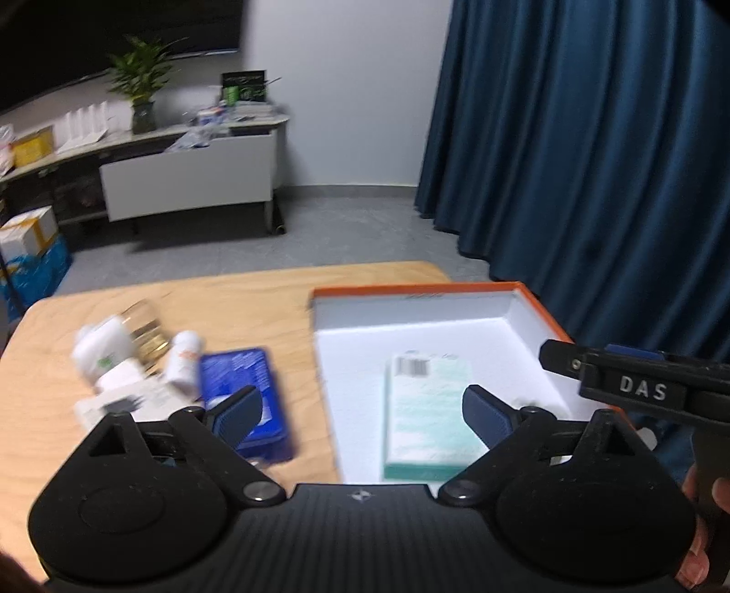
Q1. Please compute the straight-line distance between point (449, 472) and point (494, 134).
A: 700 millimeters B: 1186 millimeters
A1. B

Q2. Which sits in front relative to the camera, point (313, 228) or point (380, 346)?
A: point (313, 228) B: point (380, 346)
A2. B

Q3. How far from the camera would you say point (517, 342) is?
A: 134 millimeters B: 342 millimeters C: 214 millimeters
A3. B

Q4. Quick one: depth of point (505, 198)?
A: 1097 millimeters B: 628 millimeters
A4. A

Q5. Between point (494, 134) and point (449, 472), which is nearer the lens?
A: point (449, 472) B: point (494, 134)
A5. A

Q6. camera to point (237, 240) distance pls
A: 293 millimeters B: 470 millimeters C: 756 millimeters D: 1214 millimeters
A6. D

Q7. Estimate the distance that separates point (237, 240) and point (380, 346).
A: 4526 millimeters B: 9281 millimeters C: 1076 millimeters D: 2207 millimeters
A7. C

